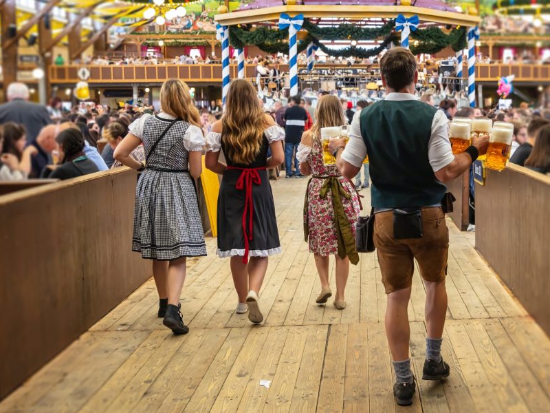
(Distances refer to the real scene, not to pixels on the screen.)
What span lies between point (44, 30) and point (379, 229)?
29259 mm

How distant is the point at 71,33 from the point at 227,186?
91.5 feet

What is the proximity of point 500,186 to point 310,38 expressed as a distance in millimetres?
8470

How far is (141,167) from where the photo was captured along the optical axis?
4.95 meters

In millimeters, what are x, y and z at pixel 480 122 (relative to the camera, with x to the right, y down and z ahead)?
(833, -339, 3388)

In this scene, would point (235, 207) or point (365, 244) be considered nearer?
point (365, 244)

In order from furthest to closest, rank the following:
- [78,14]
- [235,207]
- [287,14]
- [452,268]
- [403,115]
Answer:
[78,14] > [287,14] > [452,268] > [235,207] > [403,115]

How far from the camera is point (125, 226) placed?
18.2 feet

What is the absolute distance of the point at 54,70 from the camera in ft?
101

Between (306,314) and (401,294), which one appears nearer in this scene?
(401,294)

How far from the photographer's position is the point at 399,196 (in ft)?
10.7

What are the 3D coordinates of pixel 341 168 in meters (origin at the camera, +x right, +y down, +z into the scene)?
(0.27, -0.15, 3.36)

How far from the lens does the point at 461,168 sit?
10.5ft

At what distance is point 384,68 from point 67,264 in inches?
77.0

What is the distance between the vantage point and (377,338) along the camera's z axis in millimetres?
4346

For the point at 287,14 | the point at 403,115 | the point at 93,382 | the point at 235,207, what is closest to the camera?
the point at 403,115

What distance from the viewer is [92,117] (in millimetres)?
10601

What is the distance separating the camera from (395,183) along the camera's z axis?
10.7ft

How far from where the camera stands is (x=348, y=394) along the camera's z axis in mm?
3493

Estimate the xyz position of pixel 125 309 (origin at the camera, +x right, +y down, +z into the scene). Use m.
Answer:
(-0.92, 0.63, 5.18)

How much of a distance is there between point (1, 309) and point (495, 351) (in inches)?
89.7

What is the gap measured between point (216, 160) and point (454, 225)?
14.8ft

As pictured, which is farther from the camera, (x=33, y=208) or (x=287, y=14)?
(x=287, y=14)
